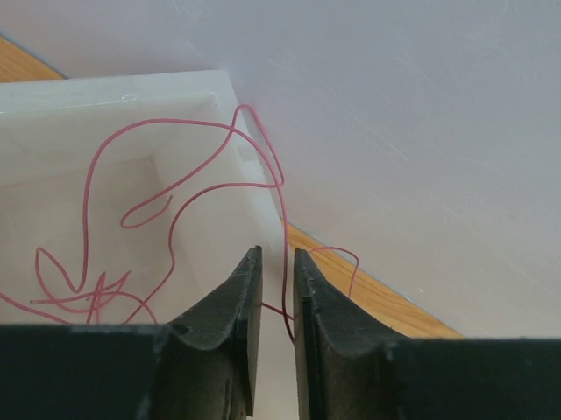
* **the surface at (397, 220) depth value:** 20.7 centimeters
* **depth at the surface at (455, 172):** 15.9 centimeters
* **the surface at (518, 116) z-depth:** 12.6 centimeters
* **lens-to-surface at (554, 163) distance:** 13.7 centimeters
* **closest between the surface at (70, 87) and the surface at (249, 92):** the surface at (70, 87)
* **viewer distance to the surface at (404, 95):** 13.4 centimeters
* **range the surface at (455, 172) to the surface at (554, 163):** 3.4 centimeters
* **line length the surface at (518, 116) to the surface at (397, 220):** 9.0 centimeters
